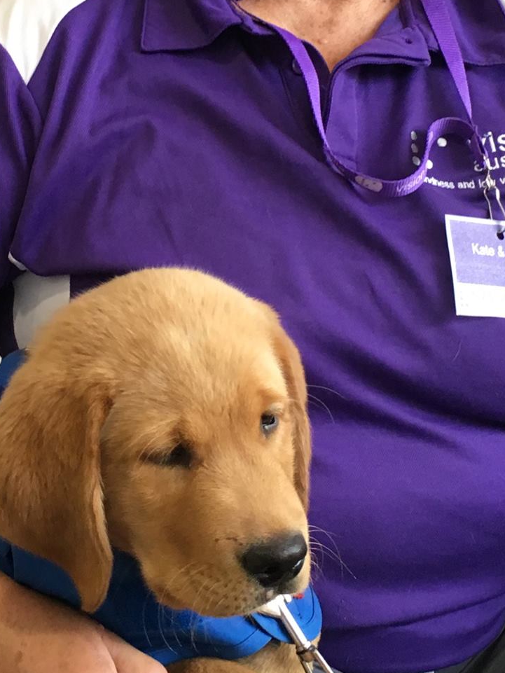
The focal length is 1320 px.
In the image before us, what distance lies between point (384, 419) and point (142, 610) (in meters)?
0.31

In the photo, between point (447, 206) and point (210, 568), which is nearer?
point (210, 568)

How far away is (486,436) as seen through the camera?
134 cm

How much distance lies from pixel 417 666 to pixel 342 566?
0.15m

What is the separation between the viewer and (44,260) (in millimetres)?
1267

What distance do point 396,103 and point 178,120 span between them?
0.77 ft

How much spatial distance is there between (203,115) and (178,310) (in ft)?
1.02

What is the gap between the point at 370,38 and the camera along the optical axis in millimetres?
1419

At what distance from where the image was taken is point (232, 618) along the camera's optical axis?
1.11 meters

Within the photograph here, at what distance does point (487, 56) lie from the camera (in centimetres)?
142

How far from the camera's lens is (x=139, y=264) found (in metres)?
1.25

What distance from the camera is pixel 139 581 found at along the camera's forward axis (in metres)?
1.11

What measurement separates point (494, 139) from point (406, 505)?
39cm

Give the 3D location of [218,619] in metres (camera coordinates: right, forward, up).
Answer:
(-0.03, 1.11, -0.23)

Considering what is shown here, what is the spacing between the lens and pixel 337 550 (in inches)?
49.1

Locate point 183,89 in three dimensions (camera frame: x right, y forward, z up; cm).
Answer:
(-7, 132, 25)

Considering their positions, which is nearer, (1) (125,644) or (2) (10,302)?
(1) (125,644)

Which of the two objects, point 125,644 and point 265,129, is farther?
point 265,129

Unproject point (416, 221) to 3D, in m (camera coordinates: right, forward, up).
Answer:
(0.16, 1.33, 0.11)

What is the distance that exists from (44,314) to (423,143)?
1.39ft

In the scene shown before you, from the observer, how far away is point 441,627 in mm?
1331
